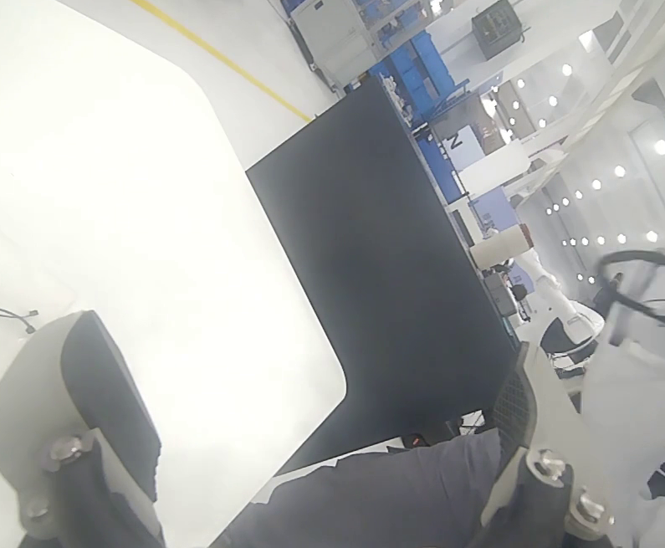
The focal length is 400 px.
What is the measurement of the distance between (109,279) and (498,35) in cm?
590.0

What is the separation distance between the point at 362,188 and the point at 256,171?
272mm

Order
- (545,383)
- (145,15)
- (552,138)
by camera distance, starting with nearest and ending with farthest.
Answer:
(545,383) → (145,15) → (552,138)

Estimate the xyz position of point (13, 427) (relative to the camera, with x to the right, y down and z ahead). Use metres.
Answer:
(-0.066, 0.031, 0.075)

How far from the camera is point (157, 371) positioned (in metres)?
0.342

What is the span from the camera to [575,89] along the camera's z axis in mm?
5928

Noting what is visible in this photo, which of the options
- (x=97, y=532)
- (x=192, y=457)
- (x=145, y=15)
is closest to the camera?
(x=97, y=532)

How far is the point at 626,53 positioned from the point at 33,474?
6702 millimetres

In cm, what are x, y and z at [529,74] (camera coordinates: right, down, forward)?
(282.8, -284.3, 610.3)

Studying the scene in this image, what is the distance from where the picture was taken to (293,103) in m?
3.933

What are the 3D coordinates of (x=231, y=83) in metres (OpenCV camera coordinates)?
(-0.686, -1.284, 2.846)

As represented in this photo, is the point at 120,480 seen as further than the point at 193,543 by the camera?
No

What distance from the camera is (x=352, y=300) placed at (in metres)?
0.927

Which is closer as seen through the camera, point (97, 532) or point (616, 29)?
point (97, 532)

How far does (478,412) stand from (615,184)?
6.539 metres

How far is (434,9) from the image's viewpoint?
5.276m

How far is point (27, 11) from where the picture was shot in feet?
1.377

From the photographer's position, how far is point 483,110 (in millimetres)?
6091

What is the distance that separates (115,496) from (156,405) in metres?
0.285

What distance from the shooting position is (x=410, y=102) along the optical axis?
5.661m

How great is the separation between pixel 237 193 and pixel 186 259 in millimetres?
212

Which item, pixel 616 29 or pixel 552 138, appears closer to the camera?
pixel 616 29

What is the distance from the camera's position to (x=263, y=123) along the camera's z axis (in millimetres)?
3040
